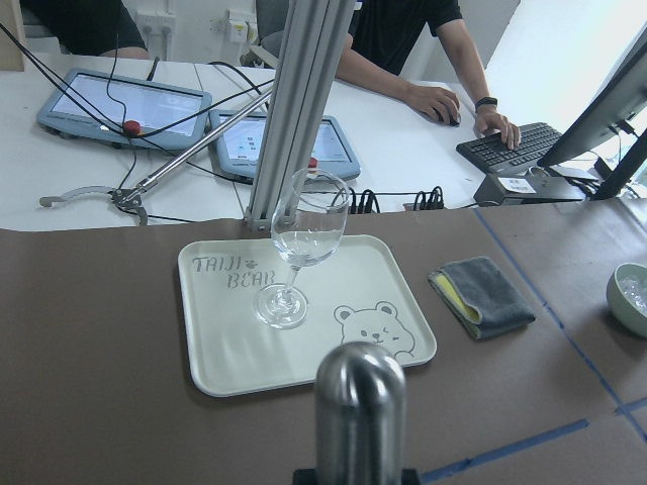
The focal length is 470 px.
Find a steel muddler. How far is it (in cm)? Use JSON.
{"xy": [361, 404], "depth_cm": 13.4}
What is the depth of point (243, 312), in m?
0.575
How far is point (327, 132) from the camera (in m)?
1.083
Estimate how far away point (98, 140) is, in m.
0.879
